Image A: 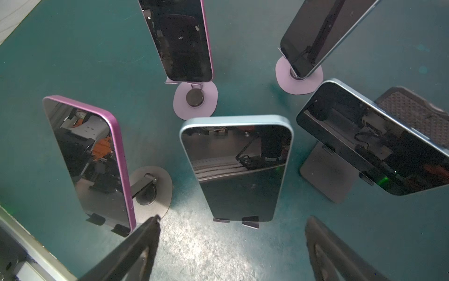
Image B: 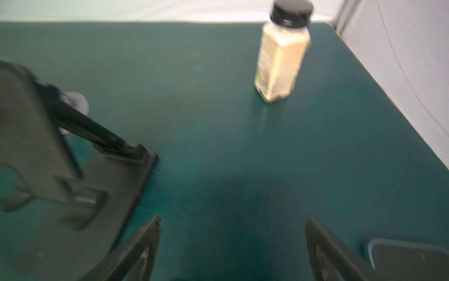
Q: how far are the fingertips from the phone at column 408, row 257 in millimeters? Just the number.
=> 154
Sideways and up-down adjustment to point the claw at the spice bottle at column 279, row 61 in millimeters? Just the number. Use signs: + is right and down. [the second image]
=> 56, -78
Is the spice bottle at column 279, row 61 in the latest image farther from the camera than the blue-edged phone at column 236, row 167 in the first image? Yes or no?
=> Yes
